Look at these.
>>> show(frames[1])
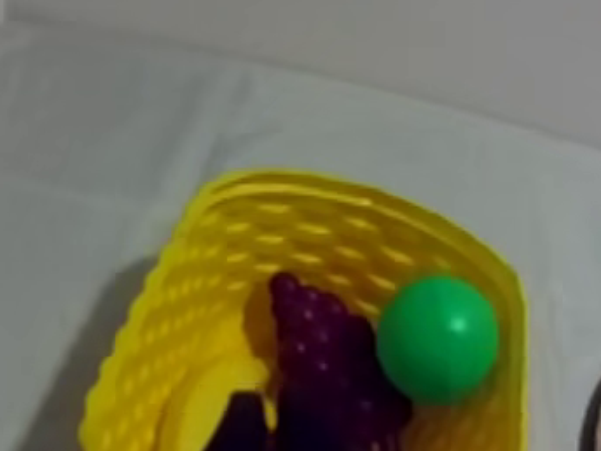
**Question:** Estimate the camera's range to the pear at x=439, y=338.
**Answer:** About 33.9 centimetres.

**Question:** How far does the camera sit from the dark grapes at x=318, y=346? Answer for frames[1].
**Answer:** About 37.5 centimetres.

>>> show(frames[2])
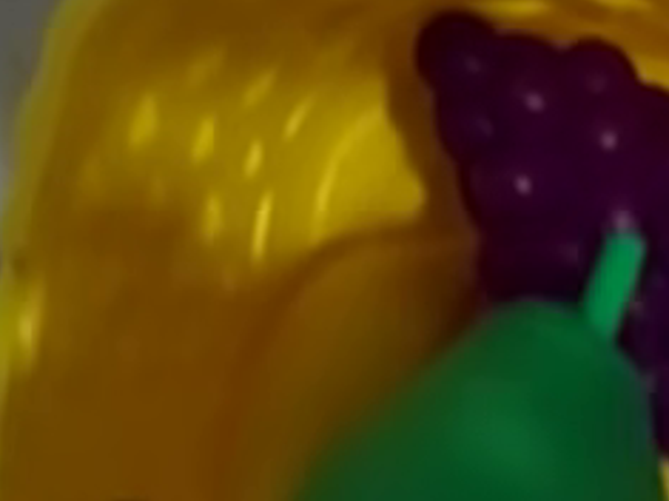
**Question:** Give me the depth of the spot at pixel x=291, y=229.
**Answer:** About 26.0 centimetres.

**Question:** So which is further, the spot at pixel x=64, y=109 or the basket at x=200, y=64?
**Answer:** The basket at x=200, y=64.

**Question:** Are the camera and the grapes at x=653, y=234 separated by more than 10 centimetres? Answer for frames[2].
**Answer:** Yep.

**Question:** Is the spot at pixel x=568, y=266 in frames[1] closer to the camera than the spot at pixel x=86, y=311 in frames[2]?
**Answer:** Nope.

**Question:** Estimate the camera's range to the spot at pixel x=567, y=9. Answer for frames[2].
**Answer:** About 22.4 centimetres.

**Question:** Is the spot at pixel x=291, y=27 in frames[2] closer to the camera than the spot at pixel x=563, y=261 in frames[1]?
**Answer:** Yep.

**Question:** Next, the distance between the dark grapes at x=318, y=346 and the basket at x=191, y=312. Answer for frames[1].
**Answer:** About 7.5 centimetres.

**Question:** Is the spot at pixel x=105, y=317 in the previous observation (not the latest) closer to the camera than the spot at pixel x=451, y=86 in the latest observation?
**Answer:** Nope.

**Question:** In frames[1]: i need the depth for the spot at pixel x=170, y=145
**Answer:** About 54.7 centimetres.

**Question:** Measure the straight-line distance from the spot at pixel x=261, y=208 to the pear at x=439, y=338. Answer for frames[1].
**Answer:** About 12.6 centimetres.

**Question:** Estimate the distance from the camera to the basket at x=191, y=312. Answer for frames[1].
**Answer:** About 38.0 centimetres.

